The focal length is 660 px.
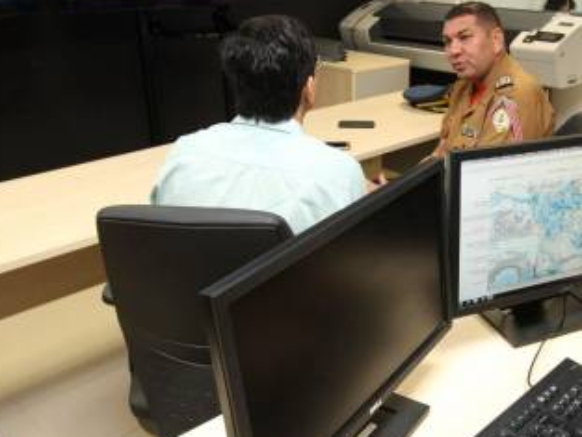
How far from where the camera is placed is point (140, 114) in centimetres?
432

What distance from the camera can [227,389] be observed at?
78cm

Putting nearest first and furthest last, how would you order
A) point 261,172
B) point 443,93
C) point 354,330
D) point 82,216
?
1. point 354,330
2. point 261,172
3. point 82,216
4. point 443,93

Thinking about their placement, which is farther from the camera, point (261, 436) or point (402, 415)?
point (402, 415)

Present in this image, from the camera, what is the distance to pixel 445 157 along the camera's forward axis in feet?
3.92

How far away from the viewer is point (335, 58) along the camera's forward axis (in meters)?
4.56

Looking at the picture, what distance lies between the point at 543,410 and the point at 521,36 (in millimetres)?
3138

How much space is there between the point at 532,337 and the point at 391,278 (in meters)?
0.45

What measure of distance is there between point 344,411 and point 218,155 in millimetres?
835

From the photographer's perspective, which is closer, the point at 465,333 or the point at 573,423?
the point at 573,423

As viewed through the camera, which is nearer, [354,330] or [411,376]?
[354,330]

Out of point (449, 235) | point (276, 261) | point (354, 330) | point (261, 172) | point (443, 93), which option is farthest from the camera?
point (443, 93)

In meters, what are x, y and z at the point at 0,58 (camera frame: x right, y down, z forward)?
(-1.46, -0.83, 3.74)

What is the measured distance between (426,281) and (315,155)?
1.86 ft

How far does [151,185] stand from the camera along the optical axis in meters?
2.47

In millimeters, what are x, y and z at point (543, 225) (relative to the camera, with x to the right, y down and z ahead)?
(513, 16, 1270)

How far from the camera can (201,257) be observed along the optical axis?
4.45ft

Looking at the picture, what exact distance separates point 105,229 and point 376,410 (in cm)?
69

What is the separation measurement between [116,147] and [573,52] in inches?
111

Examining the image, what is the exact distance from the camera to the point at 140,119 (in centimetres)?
433

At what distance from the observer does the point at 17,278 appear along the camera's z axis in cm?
266

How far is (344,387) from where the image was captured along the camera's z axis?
1.00 metres

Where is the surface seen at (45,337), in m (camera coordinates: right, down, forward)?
(-0.98, 0.49, 2.96)
